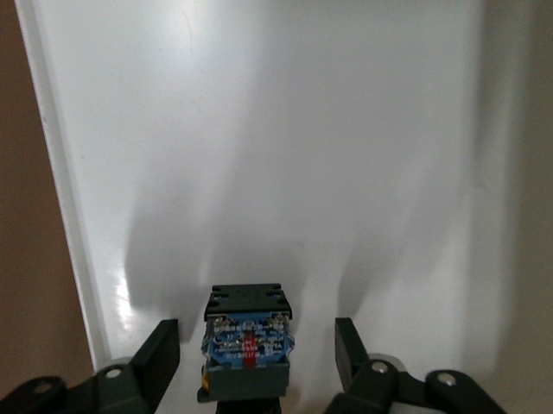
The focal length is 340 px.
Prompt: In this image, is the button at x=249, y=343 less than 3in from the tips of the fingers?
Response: yes

